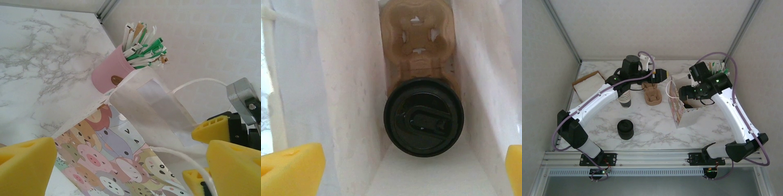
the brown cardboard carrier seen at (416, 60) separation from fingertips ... 23 centimeters
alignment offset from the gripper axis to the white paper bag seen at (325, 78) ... 6 centimeters left, 1 centimeter up
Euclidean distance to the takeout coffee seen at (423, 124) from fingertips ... 12 centimeters
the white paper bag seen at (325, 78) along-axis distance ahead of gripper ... 6 centimeters
